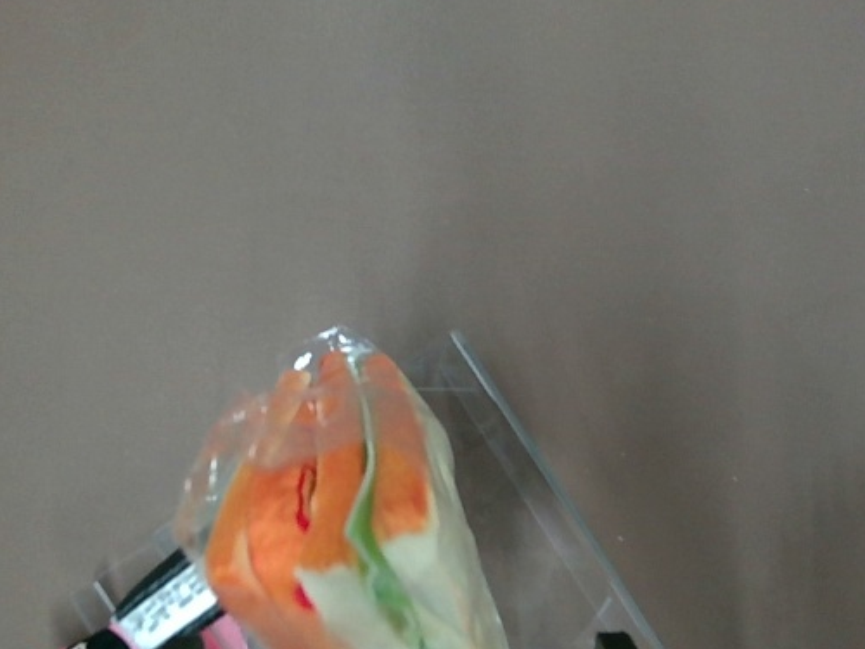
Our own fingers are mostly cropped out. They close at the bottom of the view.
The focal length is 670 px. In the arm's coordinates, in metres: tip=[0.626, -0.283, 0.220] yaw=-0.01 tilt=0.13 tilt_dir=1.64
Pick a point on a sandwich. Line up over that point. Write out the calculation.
Sandwich: pixel (357, 566)
Where the gripper would land: (406, 640)
Offset right in the picture ≈ -0.008 m
Offset up in the picture ≈ 0.023 m
Picture right, in the arm's axes = (cos(yaw), sin(yaw)) = (cos(-0.01), sin(-0.01)) = (1.000, -0.010)
Picture up, in the arm's axes = (-sin(yaw), cos(yaw)) = (0.010, 1.000)
Move = offset right × picture right + offset up × picture up = -0.008 × (1.000, -0.010) + 0.023 × (0.010, 1.000) = (-0.008, 0.023) m
Goal = tip + move = (0.626, -0.283) + (-0.008, 0.023) = (0.618, -0.260) m
Length of the move = √((-0.008)² + 0.023²) = 0.024 m
Lined up before moving (within 0.02 m)? 0.024 ≥ 0.02, so no
